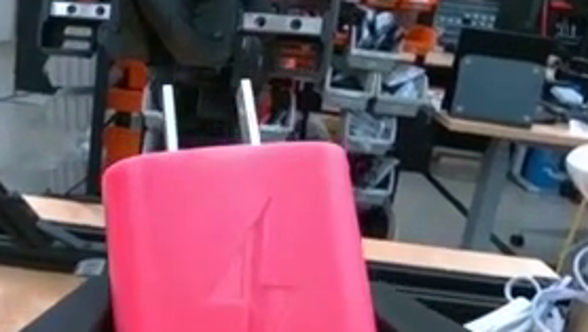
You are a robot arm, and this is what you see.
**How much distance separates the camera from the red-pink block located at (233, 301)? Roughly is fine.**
0.08 metres

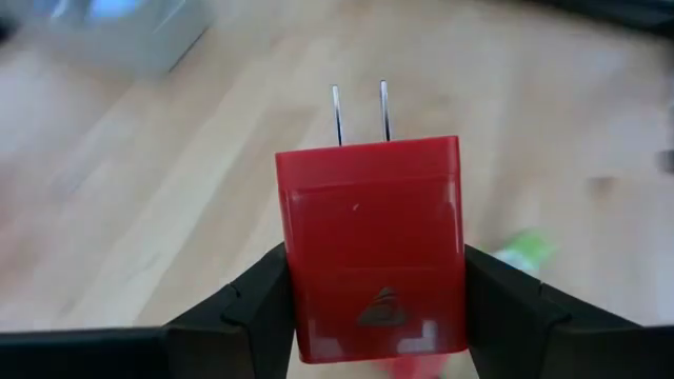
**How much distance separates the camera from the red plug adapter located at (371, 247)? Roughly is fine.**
0.08 metres

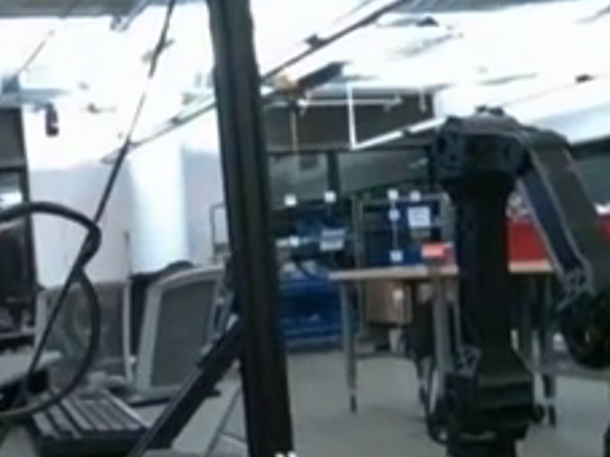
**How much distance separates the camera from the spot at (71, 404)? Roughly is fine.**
1.20 metres

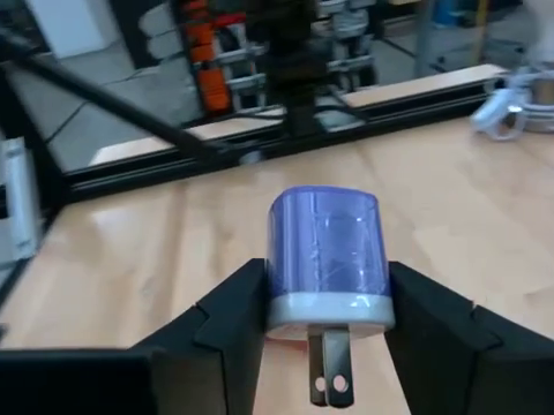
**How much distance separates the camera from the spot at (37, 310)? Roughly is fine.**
0.36 metres

